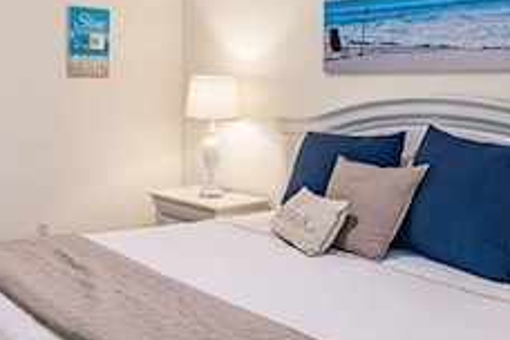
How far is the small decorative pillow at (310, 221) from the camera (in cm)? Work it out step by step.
Edges: (341, 199), (308, 256)
Physical span ≈ 26.6 cm
Span in pixels = sqrt((341 - 308)^2 + (256 - 199)^2) = 66 px
Focal length ≈ 660 px
Distance = focal length * physical span / span in pixels = 660 * 26.6 / 66 = 266.0 cm
